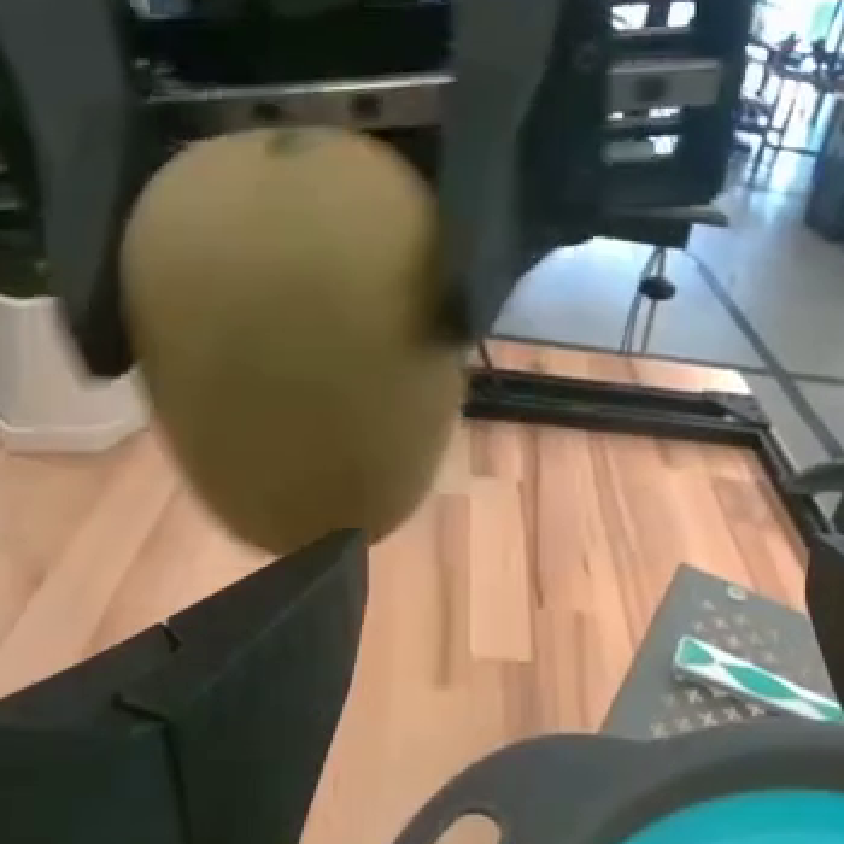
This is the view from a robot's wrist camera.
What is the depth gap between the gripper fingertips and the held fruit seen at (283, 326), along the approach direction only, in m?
0.006
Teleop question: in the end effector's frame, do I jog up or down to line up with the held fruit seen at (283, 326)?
up
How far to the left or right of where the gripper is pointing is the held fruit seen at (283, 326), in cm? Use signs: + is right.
-4.3
